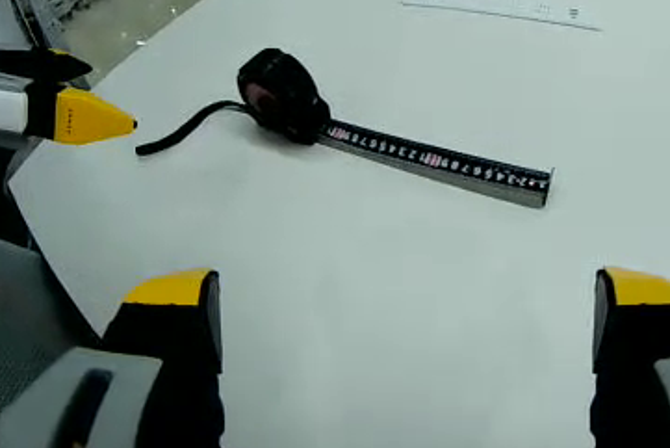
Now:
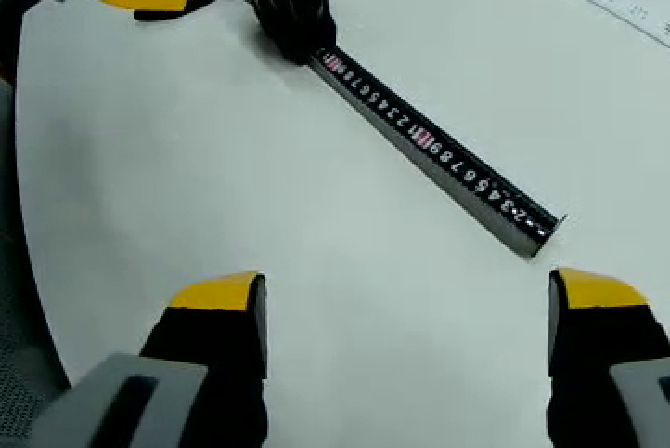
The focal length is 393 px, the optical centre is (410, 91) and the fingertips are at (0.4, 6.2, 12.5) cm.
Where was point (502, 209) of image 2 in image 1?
[509, 182]
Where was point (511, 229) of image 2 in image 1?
[520, 193]
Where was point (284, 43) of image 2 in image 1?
[291, 131]
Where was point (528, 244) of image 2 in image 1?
[536, 198]
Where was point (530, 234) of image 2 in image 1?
[536, 189]
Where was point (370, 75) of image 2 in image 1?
[372, 131]
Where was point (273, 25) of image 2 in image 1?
[275, 120]
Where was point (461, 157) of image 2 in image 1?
[465, 161]
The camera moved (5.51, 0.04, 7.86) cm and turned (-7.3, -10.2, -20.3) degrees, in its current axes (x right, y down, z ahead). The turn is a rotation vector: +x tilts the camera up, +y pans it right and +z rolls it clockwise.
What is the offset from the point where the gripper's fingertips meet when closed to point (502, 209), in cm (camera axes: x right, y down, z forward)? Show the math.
In image 1: (509, 182)
Lens distortion: small
With the camera's turn undone = (509, 182) rotated by (7.3, 10.2, 20.3) degrees = (551, 177)
Shift in x = 551 − 502 = 49 px
Pixels from centre = 551 − 410 = 141 px
Depth = (focal length × move right − pixels from centre × move ahead) / shift = (393 × 5.51 − 141 × 7.86) / 49 = (2165.43 − 1108.26) / 49 = 1057.17 / 49 = 21.6 cm
Right of the camera ≈ 5.3 cm
Down from the camera ≈ 6.8 cm
From the fingertips = (right, down, depth) − fingertips = (5.3, 6.8, 21.6) − (0.4, 6.2, 12.5) = (4.9, 0.6, 9.1) cm
Is that point where the fingertips would close? no
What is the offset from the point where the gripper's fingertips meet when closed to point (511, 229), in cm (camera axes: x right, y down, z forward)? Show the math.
In image 1: (520, 193)
Lens distortion: small
With the camera's turn undone = (520, 193) rotated by (7.3, 10.2, 20.3) degrees = (558, 191)
Shift in x = 558 − 511 = 47 px
Pixels from centre = 558 − 410 = 148 px
Depth = (focal length × move right − pixels from centre × move ahead) / shift = (393 × 5.51 − 148 × 7.86) / 47 = (2165.43 − 1163.28) / 47 = 1002.15 / 47 = 21.3 cm
Right of the camera ≈ 5.8 cm
Down from the camera ≈ 8.0 cm
From the fingertips = (right, down, depth) − fingertips = (5.8, 8.0, 21.3) − (0.4, 6.2, 12.5) = (5.4, 1.8, 8.8) cm
Is that point where the fingertips would close? no
